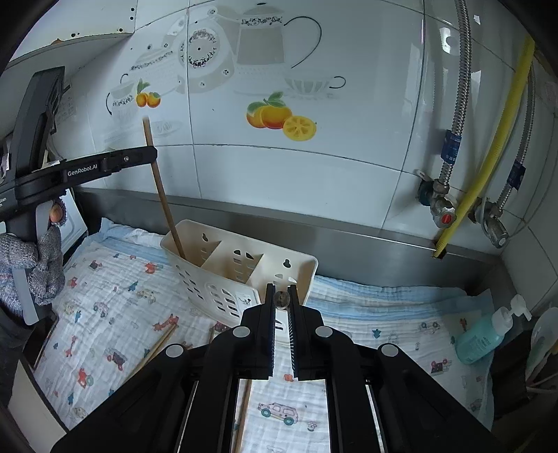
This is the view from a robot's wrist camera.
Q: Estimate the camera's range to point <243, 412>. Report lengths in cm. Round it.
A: 21 centimeters from the camera.
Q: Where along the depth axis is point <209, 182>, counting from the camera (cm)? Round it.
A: I'd say 36 centimeters.
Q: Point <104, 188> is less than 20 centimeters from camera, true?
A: No.
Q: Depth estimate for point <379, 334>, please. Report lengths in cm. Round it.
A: Point <379, 334> sits about 30 centimeters away.
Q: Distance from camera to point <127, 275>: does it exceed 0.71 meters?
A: No.
